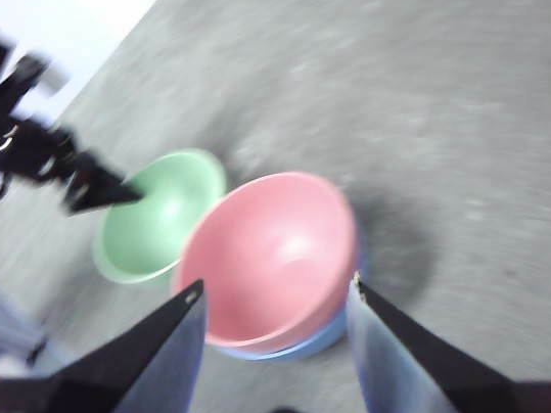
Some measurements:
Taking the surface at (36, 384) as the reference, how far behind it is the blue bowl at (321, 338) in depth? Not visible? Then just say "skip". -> About 25.8cm further away.
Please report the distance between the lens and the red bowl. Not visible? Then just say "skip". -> Approximately 42.1cm.
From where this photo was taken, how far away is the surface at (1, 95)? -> 39.6cm or so.
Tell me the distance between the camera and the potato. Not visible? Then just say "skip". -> skip
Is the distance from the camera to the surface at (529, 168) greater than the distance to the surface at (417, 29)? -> No.
